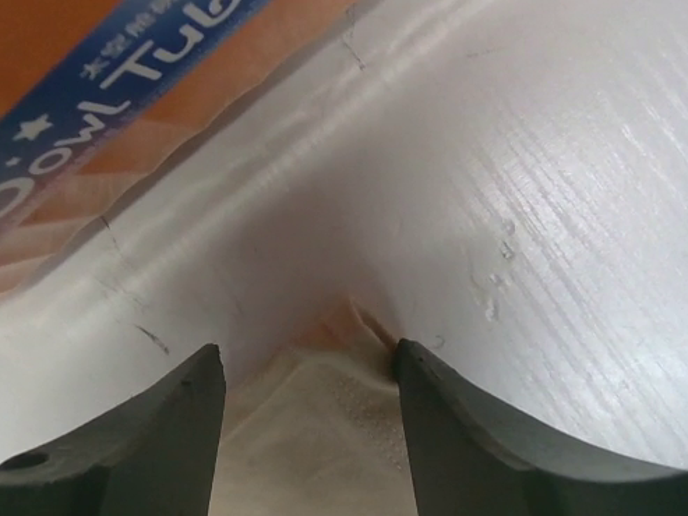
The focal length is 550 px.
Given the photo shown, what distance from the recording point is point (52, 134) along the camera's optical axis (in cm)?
7.8

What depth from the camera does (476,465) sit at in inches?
3.09

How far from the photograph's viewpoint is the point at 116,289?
6.47 inches

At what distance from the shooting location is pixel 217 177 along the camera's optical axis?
15.6cm

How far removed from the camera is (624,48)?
0.139 meters

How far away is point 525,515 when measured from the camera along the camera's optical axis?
0.060 meters

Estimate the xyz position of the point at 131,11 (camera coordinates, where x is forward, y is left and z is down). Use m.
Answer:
(0.066, 0.026, -0.030)

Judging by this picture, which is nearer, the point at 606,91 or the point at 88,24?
the point at 88,24

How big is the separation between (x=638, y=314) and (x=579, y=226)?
2.8cm

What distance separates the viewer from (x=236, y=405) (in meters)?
0.163

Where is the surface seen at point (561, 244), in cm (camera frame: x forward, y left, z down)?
(14.6, -5.7, -0.3)

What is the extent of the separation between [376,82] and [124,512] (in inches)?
4.64

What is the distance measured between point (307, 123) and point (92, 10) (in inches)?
3.61

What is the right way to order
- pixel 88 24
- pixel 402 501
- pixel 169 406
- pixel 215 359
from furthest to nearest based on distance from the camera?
1. pixel 402 501
2. pixel 215 359
3. pixel 169 406
4. pixel 88 24

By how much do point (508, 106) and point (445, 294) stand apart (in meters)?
0.052

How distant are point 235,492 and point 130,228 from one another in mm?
88

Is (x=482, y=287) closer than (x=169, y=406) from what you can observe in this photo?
No

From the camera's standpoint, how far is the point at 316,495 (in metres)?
0.161

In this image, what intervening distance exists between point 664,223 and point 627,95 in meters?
0.033

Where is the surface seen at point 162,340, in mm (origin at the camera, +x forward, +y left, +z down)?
(164, 56, 26)

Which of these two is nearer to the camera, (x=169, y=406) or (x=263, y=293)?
(x=169, y=406)

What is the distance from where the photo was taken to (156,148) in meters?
0.116

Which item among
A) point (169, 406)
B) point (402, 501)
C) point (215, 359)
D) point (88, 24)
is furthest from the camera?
point (402, 501)
